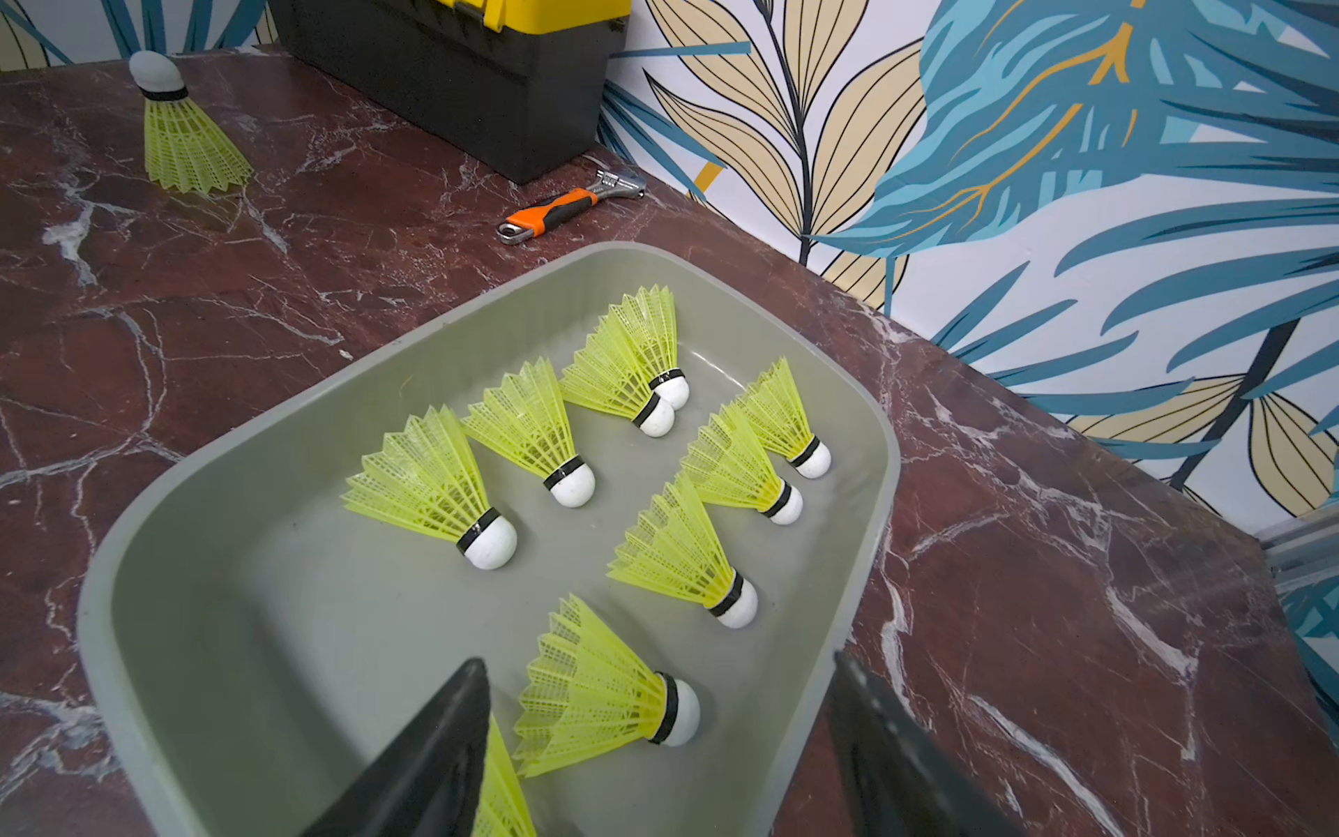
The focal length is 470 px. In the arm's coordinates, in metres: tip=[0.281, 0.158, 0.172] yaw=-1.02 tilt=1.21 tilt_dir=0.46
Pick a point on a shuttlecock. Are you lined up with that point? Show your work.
Shuttlecock: pixel (597, 702)
Going straight down, the gripper lands at: (568, 782)
Gap right in the image ≈ 0.003 m
Gap up in the image ≈ 0.020 m
Image right, in the arm's axes = (cos(yaw), sin(yaw)) = (cos(-1.02), sin(-1.02)) = (0.523, -0.852)
Image up, in the arm's axes = (-sin(yaw), cos(yaw)) = (0.852, 0.523)
Move = gap right × image right + gap up × image up = 0.003 × (0.523, -0.852) + 0.020 × (0.852, 0.523) = (0.019, 0.008) m
Goal = tip + move = (0.281, 0.158) + (0.019, 0.008) = (0.300, 0.166) m
Distance to move = √(0.019² + 0.008²) = 0.021 m
Lined up (within 0.02 m)? 0.021 ≥ 0.02, so no
